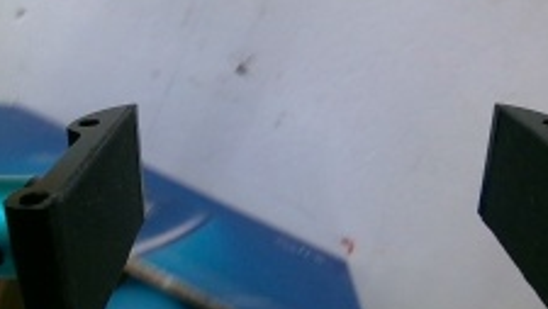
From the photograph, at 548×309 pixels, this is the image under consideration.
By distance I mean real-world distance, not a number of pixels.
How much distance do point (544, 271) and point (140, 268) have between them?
141mm

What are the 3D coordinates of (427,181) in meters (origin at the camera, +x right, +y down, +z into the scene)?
(0.101, 0.017, 0.350)

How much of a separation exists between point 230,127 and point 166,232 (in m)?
0.123

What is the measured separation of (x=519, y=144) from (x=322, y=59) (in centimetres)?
25.6

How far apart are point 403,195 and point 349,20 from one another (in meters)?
0.121

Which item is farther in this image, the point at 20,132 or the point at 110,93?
the point at 110,93

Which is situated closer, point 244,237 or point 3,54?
point 244,237

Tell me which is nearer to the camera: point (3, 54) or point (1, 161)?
point (1, 161)

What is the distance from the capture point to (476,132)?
347mm

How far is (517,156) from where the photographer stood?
99 mm

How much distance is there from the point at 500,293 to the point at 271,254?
17.0 centimetres

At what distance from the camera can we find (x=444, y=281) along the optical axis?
355 mm

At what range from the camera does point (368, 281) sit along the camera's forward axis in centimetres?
35.6

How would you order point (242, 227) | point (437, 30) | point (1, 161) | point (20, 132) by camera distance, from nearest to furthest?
1. point (1, 161)
2. point (20, 132)
3. point (242, 227)
4. point (437, 30)

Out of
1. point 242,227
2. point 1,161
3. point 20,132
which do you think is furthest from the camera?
point 242,227

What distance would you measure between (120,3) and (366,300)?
257mm

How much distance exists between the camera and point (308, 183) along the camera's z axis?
1.157ft

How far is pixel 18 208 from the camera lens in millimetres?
70

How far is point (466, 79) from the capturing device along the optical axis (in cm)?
34.4

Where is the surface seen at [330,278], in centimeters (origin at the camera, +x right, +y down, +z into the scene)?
(3.1, 6.8, 29.6)

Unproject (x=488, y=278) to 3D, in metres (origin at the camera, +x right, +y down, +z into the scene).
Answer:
(0.142, 0.082, 0.354)

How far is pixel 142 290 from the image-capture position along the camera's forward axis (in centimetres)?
20.1

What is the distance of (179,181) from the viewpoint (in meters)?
0.354
